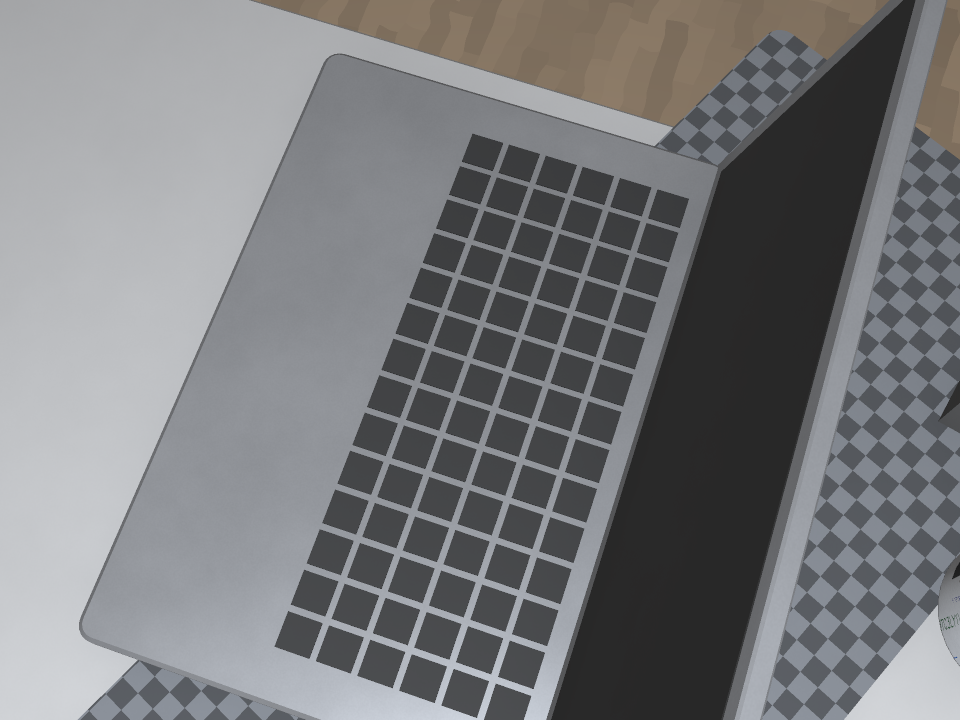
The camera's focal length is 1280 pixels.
Please tell me the depth of the laptop near (517, 405) as seen from the camera. In cm, please. Roughly is fine. Answer in JSON.
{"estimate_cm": 59}
Am I right that pixel (631, 436) is closer to the camera than pixel (810, 484), or not? Answer in JSON.
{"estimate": false}
Is the separation between pixel (738, 169) and the camera under 20 cm? Answer in JSON.
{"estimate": false}
